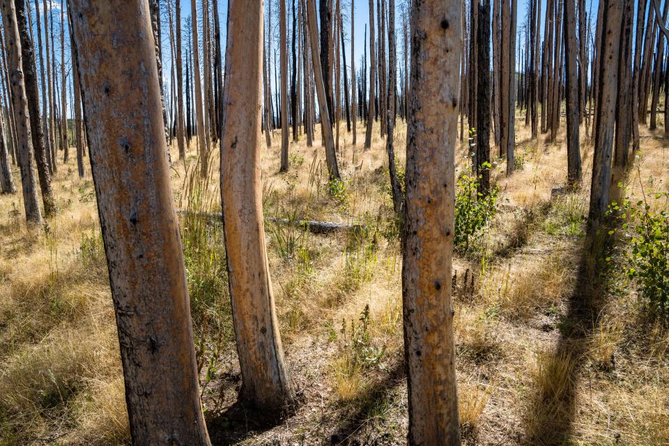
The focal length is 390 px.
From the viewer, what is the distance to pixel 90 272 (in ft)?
14.0

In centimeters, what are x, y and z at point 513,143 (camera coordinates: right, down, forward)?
(401, -177, 864)

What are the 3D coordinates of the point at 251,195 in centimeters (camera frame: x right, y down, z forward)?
(-49, -16, 229)

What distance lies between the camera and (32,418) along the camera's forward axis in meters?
2.51

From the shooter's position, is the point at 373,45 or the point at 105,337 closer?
the point at 105,337

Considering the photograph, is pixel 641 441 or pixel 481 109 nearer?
pixel 641 441

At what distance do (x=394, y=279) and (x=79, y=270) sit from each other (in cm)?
349

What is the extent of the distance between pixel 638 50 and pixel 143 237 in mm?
11601

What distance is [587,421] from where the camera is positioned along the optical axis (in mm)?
2234

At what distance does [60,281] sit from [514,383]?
4.43m

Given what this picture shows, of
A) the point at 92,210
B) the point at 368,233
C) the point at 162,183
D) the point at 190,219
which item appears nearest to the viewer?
the point at 162,183

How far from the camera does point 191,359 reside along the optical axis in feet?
5.26

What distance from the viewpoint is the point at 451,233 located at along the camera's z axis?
169 cm

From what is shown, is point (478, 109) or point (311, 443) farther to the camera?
point (478, 109)

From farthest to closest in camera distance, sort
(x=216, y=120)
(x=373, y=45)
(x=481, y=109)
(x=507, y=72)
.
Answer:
1. (x=216, y=120)
2. (x=373, y=45)
3. (x=507, y=72)
4. (x=481, y=109)

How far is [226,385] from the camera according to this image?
2779mm

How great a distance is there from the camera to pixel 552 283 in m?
3.68

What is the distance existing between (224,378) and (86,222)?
5002 millimetres

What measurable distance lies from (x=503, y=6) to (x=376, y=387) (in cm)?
937

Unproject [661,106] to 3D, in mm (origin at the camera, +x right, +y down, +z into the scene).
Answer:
(18772, -6657, 22188)

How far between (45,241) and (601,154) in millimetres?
7686

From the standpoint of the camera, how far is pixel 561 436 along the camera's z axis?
217 cm

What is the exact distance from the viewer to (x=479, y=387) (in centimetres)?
257
